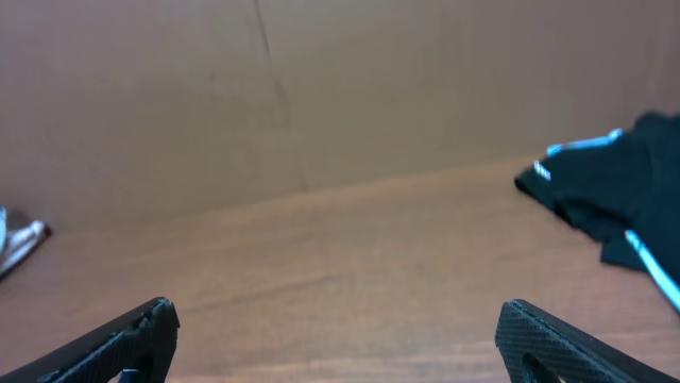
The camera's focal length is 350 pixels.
**Question:** How far must the jaws travel forward to reach the level of the black fabric at (610, 192) in mm? Number only.
**Answer:** 279

**Question:** How far must I translate sideways so my jaws align with the black fabric at (610, 192) in mm?
**Answer:** right 306

